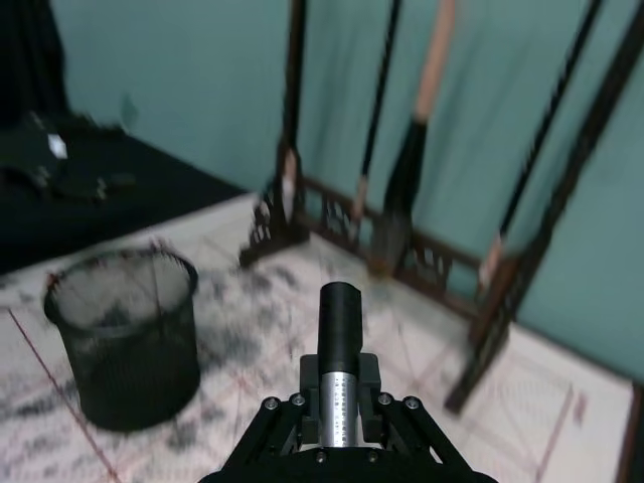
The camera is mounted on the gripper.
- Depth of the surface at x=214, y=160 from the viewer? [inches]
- The depth is 25.8 inches.
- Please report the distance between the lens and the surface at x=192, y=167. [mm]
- Estimated at 669 millimeters.
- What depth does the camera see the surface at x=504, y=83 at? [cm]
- Approximately 35.7 centimeters.
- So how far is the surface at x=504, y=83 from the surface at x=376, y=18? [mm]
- Close to 150 millimeters.
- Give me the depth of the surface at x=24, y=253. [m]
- The depth is 0.420 meters.
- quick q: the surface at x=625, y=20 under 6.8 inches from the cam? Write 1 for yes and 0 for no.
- 0
